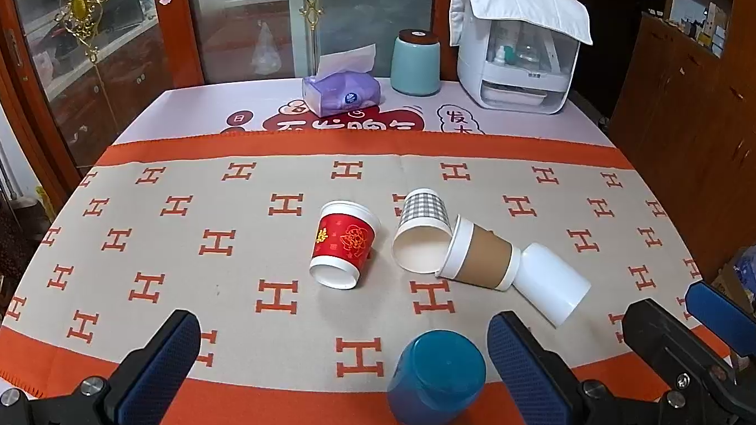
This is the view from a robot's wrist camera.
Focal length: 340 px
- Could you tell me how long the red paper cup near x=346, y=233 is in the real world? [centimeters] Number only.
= 9.5
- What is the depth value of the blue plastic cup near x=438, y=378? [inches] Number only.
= 8.0
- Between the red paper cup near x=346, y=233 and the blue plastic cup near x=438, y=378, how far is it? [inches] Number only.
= 7.1
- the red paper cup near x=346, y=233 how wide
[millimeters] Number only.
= 56
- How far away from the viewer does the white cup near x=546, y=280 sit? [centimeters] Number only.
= 30.9
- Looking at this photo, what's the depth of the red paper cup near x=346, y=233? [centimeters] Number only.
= 34.8
